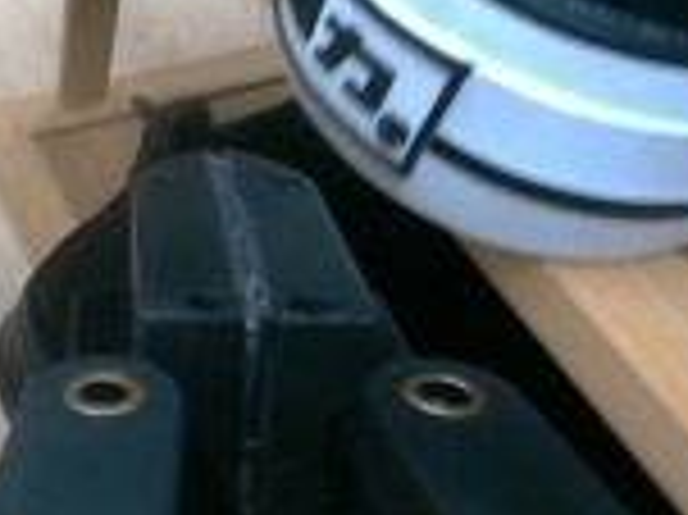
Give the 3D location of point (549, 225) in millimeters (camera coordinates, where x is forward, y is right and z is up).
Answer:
(127, 24, 4)

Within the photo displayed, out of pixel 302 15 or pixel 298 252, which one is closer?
pixel 298 252

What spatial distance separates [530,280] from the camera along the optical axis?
13.6cm

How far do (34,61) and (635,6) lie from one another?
32.8 cm

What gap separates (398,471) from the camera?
0.072m

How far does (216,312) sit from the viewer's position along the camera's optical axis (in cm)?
8.4

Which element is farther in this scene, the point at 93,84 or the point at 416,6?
the point at 93,84

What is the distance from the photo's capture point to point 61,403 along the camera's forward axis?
7.2 cm

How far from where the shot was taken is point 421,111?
120 millimetres

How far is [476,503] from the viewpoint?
67mm

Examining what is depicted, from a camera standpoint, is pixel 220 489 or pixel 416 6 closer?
pixel 220 489

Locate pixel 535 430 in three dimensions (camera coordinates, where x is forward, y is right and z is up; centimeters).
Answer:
(7.6, 1.3, -1.2)

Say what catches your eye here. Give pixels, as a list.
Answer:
- dark shoe (56,303)

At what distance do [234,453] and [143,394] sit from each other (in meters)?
0.015

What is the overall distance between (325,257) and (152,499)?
0.117ft

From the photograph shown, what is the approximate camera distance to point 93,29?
0.341 meters

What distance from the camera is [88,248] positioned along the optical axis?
24.4 centimetres

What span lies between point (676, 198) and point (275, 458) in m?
0.064
